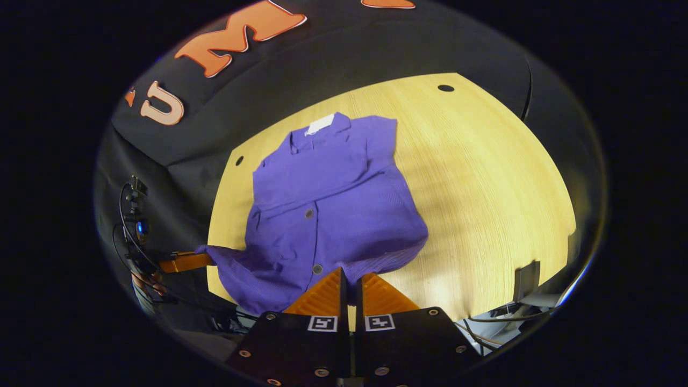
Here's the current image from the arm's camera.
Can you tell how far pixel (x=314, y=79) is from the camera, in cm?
About 43.6 centimeters
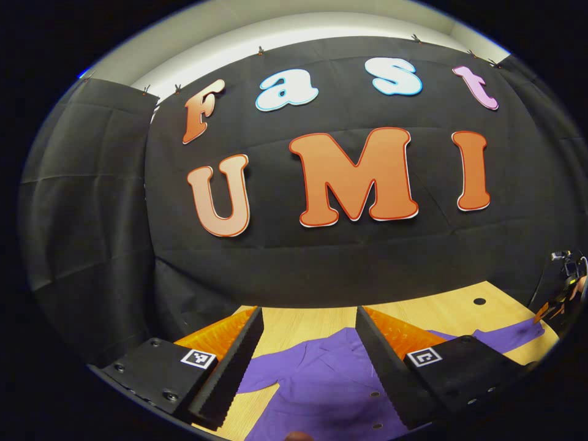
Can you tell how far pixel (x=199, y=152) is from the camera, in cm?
About 71.5 centimeters
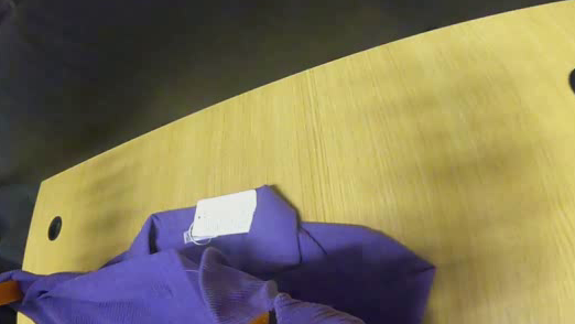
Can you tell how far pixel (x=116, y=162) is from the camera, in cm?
About 54.2 centimeters
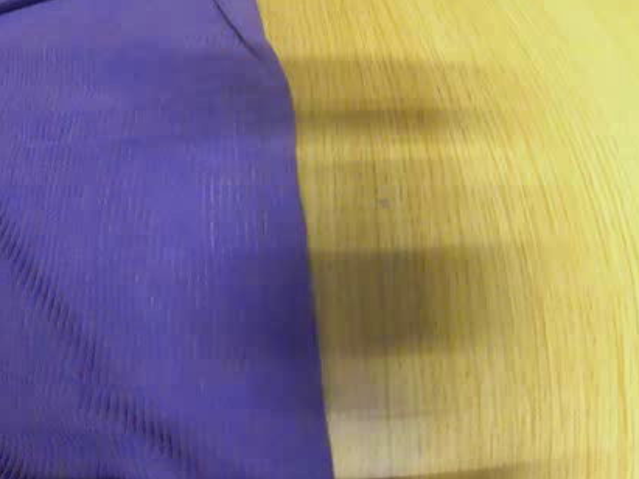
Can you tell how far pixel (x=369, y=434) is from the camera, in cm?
About 14.4 centimeters
